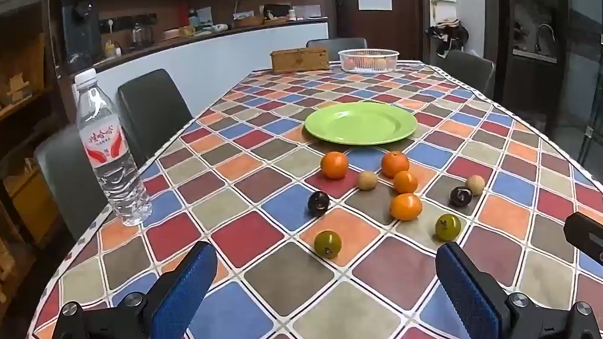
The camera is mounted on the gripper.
> what is distance of the wicker box @ <303, 58> to the camera
Use mm. Number only.
1081
> I'm curious how wide the orange @ <335, 164> is. Use mm. Number only.
36
> Now determine: the green tomato @ <448, 226> or the green plate @ <352, 122>, which is farther from the camera?
green plate
